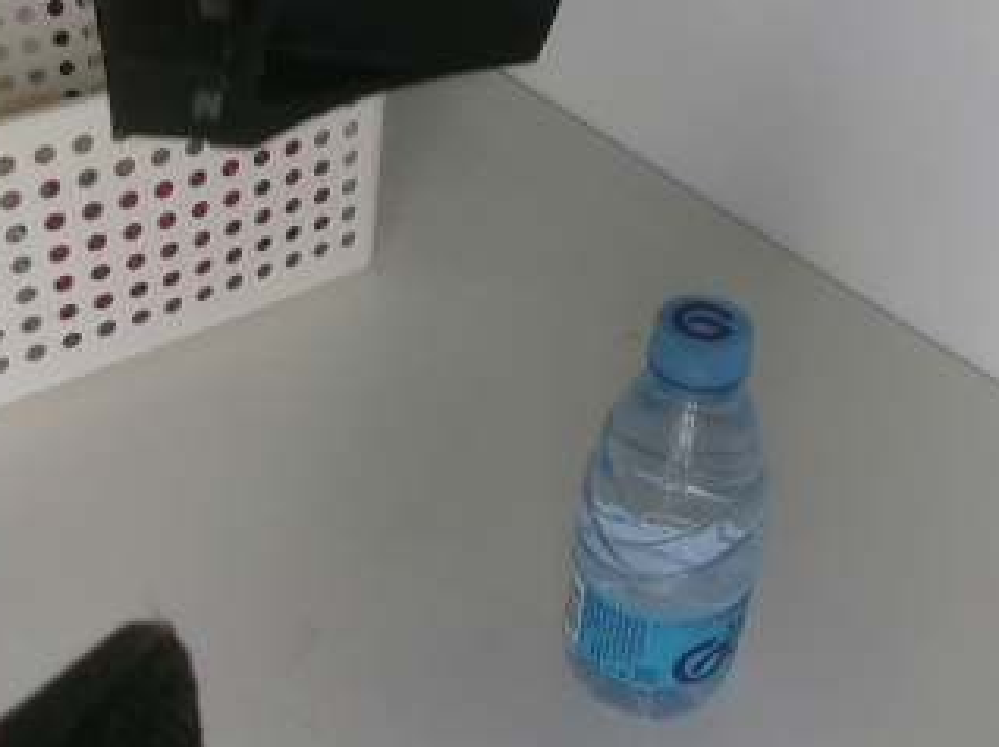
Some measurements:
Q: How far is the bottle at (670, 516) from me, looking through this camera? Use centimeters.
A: Roughly 45.5 centimeters
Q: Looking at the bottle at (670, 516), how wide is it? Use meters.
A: Roughly 0.059 meters
